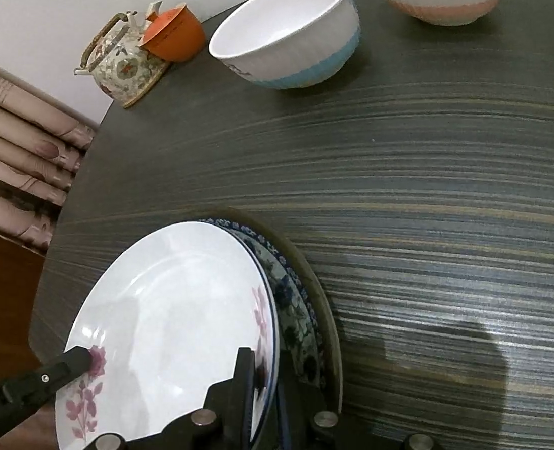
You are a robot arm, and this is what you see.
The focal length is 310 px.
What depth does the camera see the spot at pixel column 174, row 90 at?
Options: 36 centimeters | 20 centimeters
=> 36 centimeters
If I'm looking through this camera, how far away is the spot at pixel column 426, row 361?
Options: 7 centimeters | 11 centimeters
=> 11 centimeters
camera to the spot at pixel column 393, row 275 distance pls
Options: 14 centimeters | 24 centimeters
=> 14 centimeters
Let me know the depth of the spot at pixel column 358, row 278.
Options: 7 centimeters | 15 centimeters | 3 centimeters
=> 15 centimeters
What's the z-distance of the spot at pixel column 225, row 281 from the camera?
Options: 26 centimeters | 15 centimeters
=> 15 centimeters
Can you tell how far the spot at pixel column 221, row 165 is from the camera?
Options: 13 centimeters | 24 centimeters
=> 24 centimeters
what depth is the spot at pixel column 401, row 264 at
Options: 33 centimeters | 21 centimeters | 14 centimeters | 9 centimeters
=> 14 centimeters
